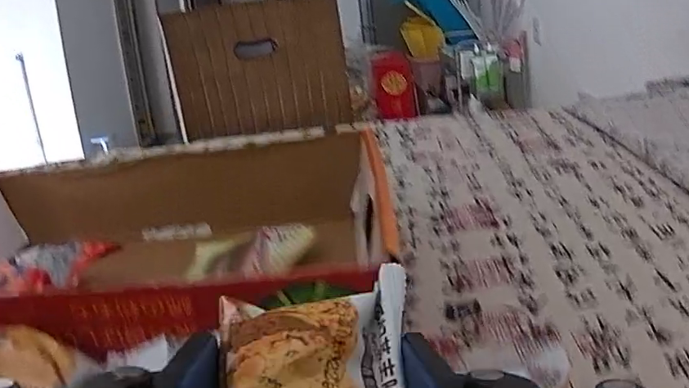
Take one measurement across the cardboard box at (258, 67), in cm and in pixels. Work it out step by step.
Actual span ≈ 37.2 cm
Edge pixels: (173, 79), (344, 56)
Span in pixels = √((344 − 173)² + (79 − 56)²) = 173 px
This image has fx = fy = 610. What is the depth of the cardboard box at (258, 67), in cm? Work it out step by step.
Depth = focal length × actual span ÷ span in pixels = 610 × 37.2 ÷ 173 = 131.2 cm
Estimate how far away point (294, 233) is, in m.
0.401
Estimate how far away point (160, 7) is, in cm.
419.6
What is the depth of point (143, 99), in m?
3.802
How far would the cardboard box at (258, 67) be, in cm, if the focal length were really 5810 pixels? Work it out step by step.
Depth = focal length × actual span ÷ span in pixels = 5810 × 37.2 ÷ 173 = 1249.3 cm
